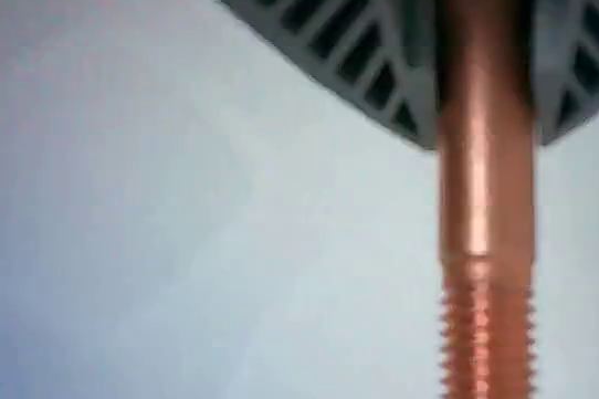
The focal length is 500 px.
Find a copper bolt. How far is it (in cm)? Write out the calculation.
Location: (487, 221)
Edge pixels: (440, 241), (533, 240)
Size in pixels = √((533 - 440)² + (241 - 240)²) = 93 px
True size ≈ 1.6 cm
Distance = focal length · true size / size in pixels = 500 · 1.6 / 93 = 8.6 cm
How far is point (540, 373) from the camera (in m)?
0.227
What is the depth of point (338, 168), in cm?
20.1
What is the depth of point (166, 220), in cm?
21.6
